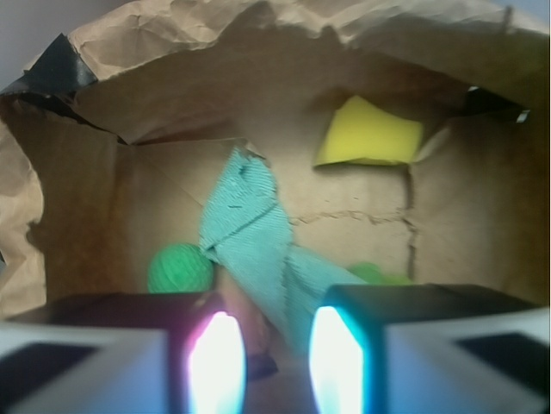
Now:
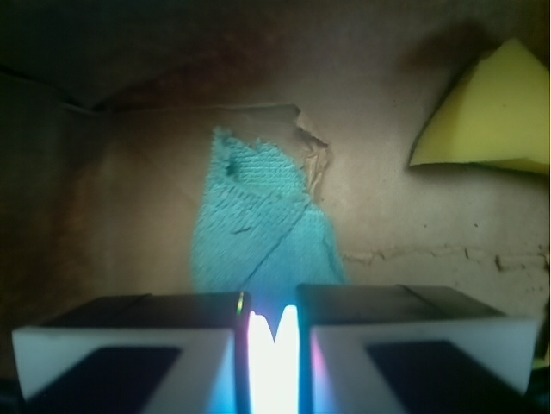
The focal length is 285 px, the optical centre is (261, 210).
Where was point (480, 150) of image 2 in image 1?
[341, 156]
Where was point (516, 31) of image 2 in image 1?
[366, 87]
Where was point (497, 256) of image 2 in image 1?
[370, 215]
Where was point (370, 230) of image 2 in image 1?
[295, 205]
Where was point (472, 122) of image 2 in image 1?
[335, 142]
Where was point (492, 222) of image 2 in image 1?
[365, 195]
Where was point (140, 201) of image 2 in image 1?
[158, 198]
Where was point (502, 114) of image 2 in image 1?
[350, 136]
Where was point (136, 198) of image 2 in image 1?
[155, 196]
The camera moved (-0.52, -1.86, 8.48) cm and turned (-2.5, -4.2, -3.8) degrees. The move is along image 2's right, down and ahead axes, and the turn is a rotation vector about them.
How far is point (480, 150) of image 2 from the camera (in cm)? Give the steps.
Match in image 1: (341, 156)
Lens distortion: too large to triangulate
Depth by eye ≈ 8.5 cm
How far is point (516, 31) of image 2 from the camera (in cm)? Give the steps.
Match in image 1: (366, 87)
Lens distortion: too large to triangulate
Depth by eye ≈ 8.9 cm
